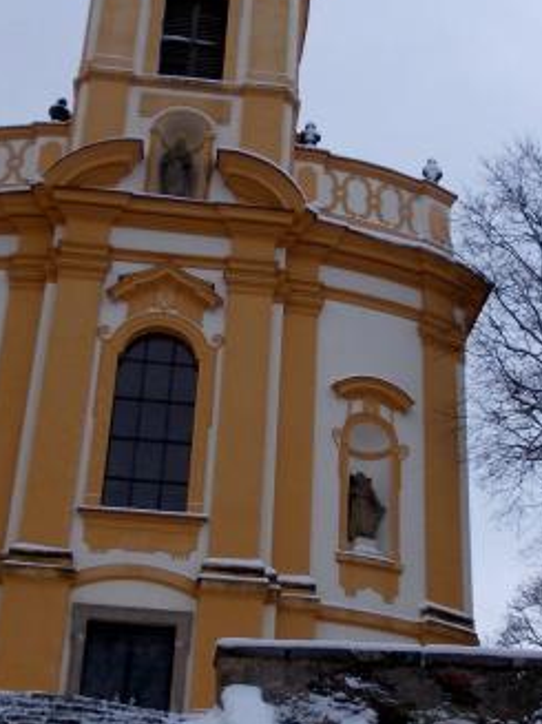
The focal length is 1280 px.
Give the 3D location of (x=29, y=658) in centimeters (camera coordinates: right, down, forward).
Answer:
(-280, 344, 1472)

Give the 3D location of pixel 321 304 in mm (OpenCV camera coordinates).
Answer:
(735, -828, 18491)

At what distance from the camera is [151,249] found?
18.1 metres

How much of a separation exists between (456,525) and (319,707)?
28.2ft

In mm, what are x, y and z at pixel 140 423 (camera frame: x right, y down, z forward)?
(-1740, 828, 16993)

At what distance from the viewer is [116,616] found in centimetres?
1531

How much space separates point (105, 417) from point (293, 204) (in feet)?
14.0

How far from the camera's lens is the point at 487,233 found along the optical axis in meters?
18.3

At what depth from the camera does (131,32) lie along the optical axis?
67.7 feet

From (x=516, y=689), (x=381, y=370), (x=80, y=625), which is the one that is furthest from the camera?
(x=381, y=370)

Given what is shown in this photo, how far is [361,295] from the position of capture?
18805mm

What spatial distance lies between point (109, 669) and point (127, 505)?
217 cm

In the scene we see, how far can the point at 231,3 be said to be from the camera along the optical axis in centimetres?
2128

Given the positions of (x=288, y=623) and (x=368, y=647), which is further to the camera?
(x=288, y=623)

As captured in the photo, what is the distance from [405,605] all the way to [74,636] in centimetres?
433

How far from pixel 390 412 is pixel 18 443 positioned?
5.17 metres

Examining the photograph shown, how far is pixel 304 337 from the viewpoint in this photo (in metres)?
18.1

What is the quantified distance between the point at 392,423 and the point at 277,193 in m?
3.74

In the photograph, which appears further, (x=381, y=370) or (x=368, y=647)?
(x=381, y=370)

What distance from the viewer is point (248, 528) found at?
1598 cm

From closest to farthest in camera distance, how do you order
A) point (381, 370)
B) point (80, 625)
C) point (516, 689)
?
point (516, 689), point (80, 625), point (381, 370)

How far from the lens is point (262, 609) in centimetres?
1536

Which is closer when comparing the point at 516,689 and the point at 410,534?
the point at 516,689
